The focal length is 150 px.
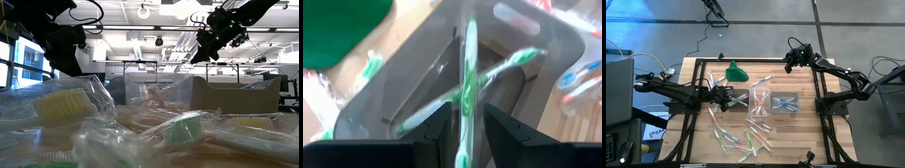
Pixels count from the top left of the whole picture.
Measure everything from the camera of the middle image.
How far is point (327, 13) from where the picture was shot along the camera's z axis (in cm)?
18.6

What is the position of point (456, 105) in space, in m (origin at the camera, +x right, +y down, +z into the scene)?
(0.003, 0.023, 0.175)

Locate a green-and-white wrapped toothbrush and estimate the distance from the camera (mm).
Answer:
[467, 70], 165 mm

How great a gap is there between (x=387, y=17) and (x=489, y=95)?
7.24 inches

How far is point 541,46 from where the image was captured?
18.0cm

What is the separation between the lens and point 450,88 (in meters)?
0.192

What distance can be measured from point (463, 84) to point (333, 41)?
0.172m

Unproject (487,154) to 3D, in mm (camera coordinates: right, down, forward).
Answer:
(39, 81, 175)

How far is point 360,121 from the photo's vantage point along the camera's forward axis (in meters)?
0.169

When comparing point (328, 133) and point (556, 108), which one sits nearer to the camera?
point (328, 133)

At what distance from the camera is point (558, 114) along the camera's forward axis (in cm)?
20.5

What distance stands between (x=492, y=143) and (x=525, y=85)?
14.9 cm

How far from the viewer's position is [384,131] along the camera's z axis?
6.64 inches

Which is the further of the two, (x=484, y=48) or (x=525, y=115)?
(x=484, y=48)

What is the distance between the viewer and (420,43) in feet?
0.694

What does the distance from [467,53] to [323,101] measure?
0.167 m

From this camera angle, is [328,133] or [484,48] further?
[484,48]

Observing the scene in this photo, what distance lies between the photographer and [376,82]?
0.184 metres
